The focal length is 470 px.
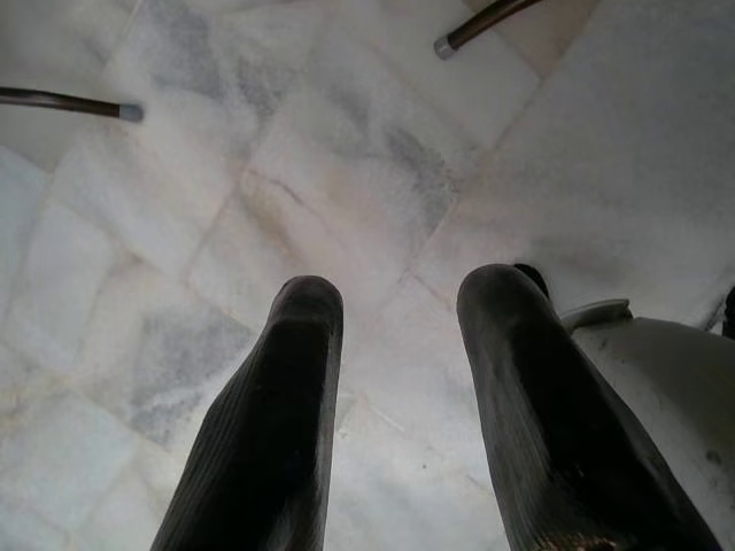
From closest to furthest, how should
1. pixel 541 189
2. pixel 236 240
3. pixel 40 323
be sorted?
pixel 541 189, pixel 236 240, pixel 40 323

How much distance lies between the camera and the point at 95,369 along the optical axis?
769 millimetres

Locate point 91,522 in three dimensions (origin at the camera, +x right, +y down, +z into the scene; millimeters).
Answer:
(-477, 418, 805)

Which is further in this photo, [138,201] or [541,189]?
[138,201]

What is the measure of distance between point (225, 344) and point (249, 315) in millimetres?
62

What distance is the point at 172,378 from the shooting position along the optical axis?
0.74 m

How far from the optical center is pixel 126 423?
0.77 metres

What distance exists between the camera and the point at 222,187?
0.69 metres

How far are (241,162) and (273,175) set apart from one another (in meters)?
0.05

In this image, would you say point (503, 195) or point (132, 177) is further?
point (132, 177)

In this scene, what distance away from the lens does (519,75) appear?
1.963ft

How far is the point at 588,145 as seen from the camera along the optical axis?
0.59 metres

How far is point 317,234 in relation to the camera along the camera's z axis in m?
0.67

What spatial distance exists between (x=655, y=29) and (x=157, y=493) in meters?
0.97

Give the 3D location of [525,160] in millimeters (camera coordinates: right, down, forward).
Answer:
(199, -152, 608)

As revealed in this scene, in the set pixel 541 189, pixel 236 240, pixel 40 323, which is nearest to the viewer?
pixel 541 189

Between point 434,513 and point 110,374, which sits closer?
point 434,513

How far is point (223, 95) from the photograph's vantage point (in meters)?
0.68

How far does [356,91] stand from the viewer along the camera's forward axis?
639 millimetres

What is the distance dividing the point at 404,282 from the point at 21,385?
2.239 feet

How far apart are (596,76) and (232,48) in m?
0.49

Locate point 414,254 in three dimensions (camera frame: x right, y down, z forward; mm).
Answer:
(59, -32, 646)

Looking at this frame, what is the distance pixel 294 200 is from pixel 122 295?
32.5cm
